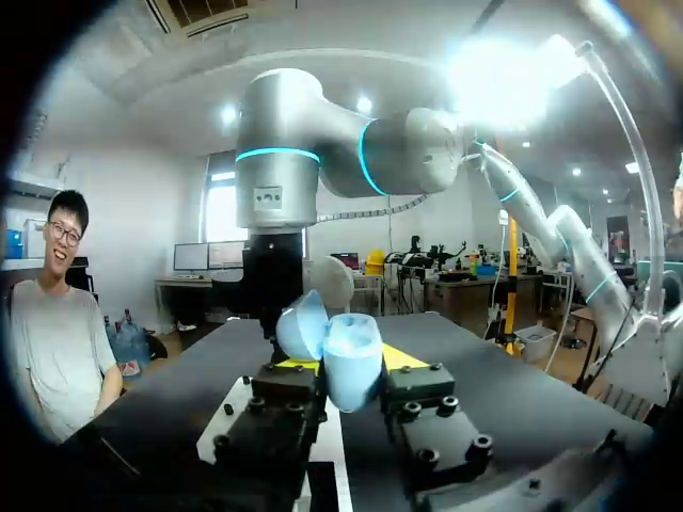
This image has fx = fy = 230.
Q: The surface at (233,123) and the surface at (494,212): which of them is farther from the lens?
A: The surface at (494,212).
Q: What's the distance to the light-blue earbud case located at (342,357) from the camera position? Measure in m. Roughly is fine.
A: 0.1 m.
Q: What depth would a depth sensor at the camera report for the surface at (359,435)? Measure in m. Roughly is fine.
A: 0.2 m.
